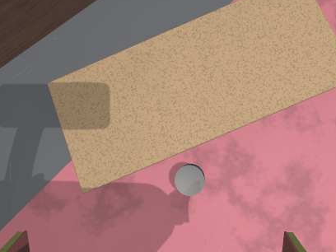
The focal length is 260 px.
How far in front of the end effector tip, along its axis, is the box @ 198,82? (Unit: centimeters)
~12 centimeters
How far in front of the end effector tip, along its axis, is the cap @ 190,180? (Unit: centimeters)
~10 centimeters
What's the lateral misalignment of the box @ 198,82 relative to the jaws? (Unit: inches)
right 1 inch
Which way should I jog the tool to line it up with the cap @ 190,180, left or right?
right
